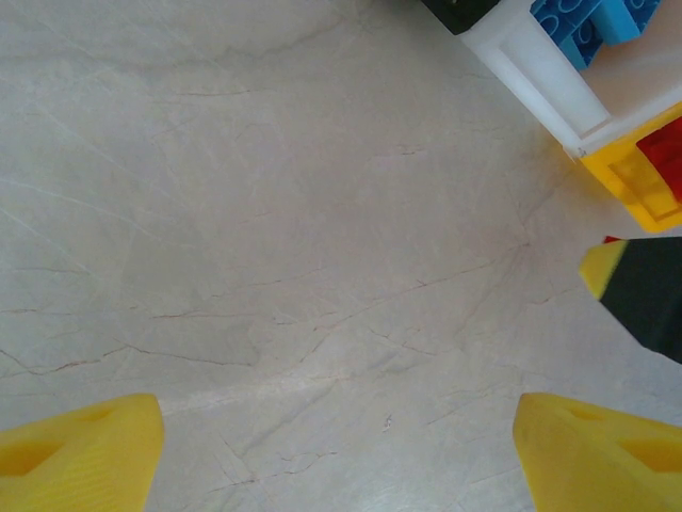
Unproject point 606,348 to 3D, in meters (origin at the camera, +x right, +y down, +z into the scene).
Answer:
(0.248, 0.083, 0.378)

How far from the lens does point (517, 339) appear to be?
31.3cm

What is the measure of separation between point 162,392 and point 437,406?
7.08 inches

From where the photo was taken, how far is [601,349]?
375 mm

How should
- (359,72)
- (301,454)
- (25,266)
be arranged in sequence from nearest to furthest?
(25,266)
(359,72)
(301,454)

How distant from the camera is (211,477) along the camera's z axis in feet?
0.700

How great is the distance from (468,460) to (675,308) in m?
0.183

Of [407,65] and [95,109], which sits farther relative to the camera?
[407,65]

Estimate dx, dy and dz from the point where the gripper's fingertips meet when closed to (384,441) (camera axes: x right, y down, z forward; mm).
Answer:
(31, 82, 174)

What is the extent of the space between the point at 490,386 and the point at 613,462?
0.265m

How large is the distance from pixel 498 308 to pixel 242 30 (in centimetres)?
23.7

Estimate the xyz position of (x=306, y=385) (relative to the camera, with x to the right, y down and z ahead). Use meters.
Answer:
(-0.016, 0.071, 0.231)

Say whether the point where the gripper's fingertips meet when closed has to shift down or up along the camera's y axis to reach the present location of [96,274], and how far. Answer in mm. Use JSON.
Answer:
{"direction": "up", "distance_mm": 28}

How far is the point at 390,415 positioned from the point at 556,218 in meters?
0.189

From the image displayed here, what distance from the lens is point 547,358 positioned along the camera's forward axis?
336 millimetres

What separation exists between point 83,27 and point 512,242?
267 mm

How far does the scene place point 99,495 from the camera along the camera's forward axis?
0.230 feet

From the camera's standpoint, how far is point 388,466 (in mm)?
272

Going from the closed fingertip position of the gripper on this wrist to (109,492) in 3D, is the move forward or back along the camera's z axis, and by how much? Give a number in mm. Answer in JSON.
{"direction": "back", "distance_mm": 20}

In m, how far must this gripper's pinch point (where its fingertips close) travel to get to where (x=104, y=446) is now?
0.046

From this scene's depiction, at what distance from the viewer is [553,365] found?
343 mm

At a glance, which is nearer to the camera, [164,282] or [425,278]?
[164,282]

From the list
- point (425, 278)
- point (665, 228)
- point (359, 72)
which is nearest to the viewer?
point (359, 72)

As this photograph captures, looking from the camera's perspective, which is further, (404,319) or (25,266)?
(404,319)

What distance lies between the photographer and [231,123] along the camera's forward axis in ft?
0.615

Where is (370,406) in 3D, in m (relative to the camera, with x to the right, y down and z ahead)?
(0.022, 0.092, 0.256)

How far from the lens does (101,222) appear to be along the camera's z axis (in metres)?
0.170
